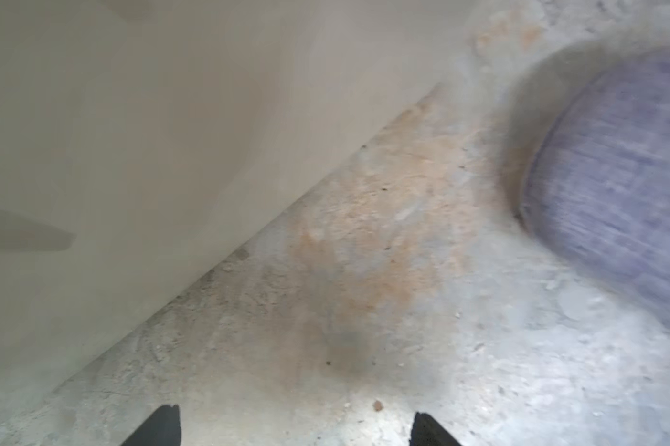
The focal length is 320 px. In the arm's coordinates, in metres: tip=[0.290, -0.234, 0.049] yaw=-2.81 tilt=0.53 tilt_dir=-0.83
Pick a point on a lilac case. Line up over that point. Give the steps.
Lilac case: pixel (654, 192)
Spot straight below the gripper: (318, 366)
Gap right in the picture ≈ 0.089 m
Gap up in the picture ≈ 0.060 m
Picture right, in the arm's axes = (cos(yaw), sin(yaw)) = (cos(-2.81), sin(-2.81)) = (-0.946, -0.326)
Picture up, in the arm's axes = (-sin(yaw), cos(yaw)) = (0.326, -0.946)
Move = gap right × picture right + gap up × picture up = 0.089 × (-0.946, -0.326) + 0.060 × (0.326, -0.946) = (-0.065, -0.086) m
New position = tip + move = (0.290, -0.234) + (-0.065, -0.086) = (0.225, -0.320) m
Length of the move = √((-0.065)² + (-0.086)²) = 0.108 m
Lined up before moving (within 0.02 m)? 0.108 ≥ 0.02, so no
